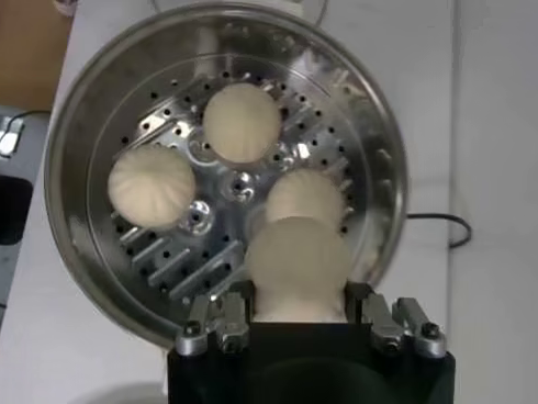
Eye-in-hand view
Operator: Would a 0.043 metres slot accommodate the smooth cream-white baozi at pixel (152, 177) widthwise?
Robot: no
